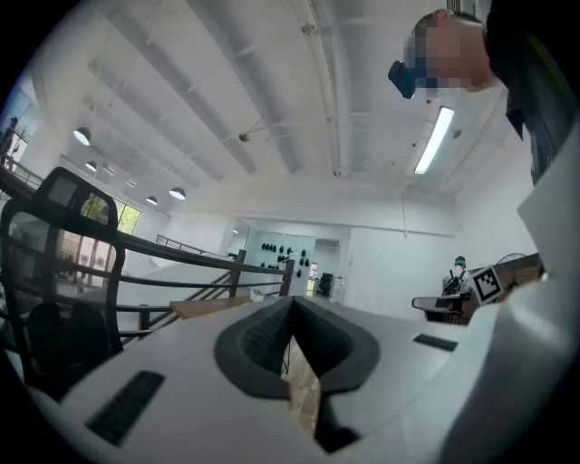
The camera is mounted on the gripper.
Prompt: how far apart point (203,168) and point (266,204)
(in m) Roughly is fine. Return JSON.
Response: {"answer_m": 2.7}

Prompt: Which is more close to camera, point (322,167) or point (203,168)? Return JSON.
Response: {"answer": "point (322,167)"}

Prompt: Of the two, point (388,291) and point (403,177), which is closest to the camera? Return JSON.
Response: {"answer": "point (388,291)"}

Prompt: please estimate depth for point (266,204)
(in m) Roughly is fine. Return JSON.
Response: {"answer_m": 3.6}

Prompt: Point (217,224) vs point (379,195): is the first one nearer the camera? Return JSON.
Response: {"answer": false}

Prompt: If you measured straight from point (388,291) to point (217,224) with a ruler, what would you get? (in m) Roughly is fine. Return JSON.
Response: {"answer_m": 4.8}

